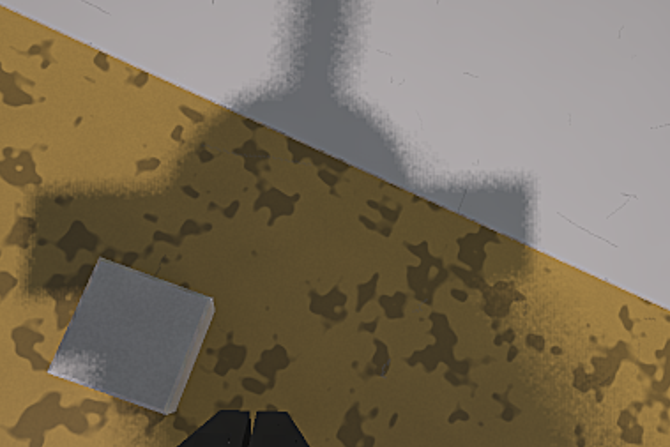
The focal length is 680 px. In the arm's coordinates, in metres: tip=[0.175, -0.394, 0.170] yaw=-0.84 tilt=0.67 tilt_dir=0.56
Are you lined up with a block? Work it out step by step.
Block: pixel (133, 336)
Where the gripper would land if lowered vertically: (244, 412)
Error right in the image ≈ -0.025 m
Error up in the image ≈ 0.016 m
Image right, in the arm's axes = (cos(yaw), sin(yaw)) = (cos(-0.84), sin(-0.84)) = (0.667, -0.745)
Image up, in the arm's axes = (-sin(yaw), cos(yaw)) = (0.745, 0.667)
Move = error right × image right + error up × image up = -0.025 × (0.667, -0.745) + 0.016 × (0.745, 0.667) = (-0.005, 0.029) m
Target = tip + move = (0.175, -0.394) + (-0.005, 0.029) = (0.170, -0.365) m
Length of the move = √((-0.005)² + 0.029²) = 0.029 m
Lined up (within 0.02 m)? 0.029 ≥ 0.02, so no
